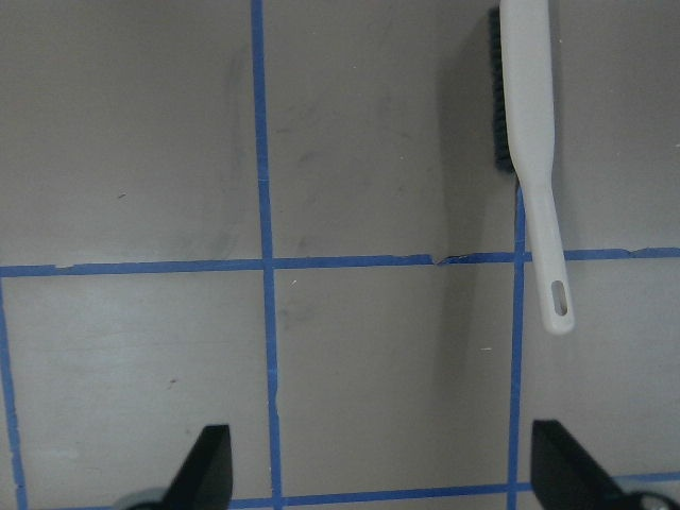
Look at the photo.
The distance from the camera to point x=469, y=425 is 48.9 cm.
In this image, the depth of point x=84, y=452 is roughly 46.8 cm.
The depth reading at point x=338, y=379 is 47.3 cm.
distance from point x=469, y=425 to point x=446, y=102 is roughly 31.1 cm
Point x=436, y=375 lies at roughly 47.9 cm from the camera.
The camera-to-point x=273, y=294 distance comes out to 45.8 cm.
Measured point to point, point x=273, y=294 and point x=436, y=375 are 17.6 cm apart.
